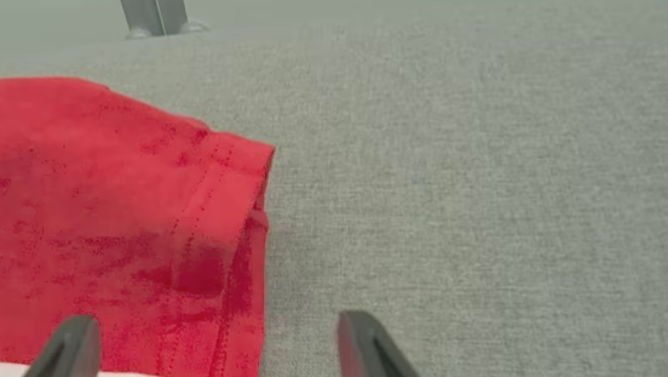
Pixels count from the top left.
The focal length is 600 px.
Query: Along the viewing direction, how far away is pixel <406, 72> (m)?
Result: 0.321 m
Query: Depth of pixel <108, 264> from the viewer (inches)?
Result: 6.8 in
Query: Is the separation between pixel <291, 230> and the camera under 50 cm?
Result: Yes
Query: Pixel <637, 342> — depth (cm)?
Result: 19.3 cm
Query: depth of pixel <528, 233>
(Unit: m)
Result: 0.227 m
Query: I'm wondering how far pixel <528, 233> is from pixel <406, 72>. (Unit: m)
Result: 0.123 m
